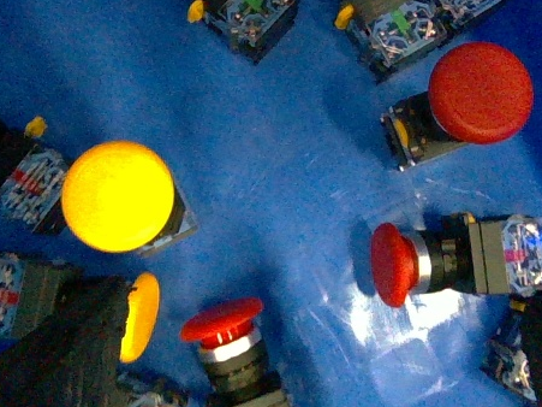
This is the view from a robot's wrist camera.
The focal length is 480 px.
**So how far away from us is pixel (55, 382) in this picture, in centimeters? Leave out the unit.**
7.5

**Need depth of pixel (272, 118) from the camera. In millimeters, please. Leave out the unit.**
242

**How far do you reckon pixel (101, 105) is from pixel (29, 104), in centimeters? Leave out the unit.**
3.6

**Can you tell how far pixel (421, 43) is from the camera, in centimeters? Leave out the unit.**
21.8

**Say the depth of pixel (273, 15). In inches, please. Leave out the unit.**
8.7

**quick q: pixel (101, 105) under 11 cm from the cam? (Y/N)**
N

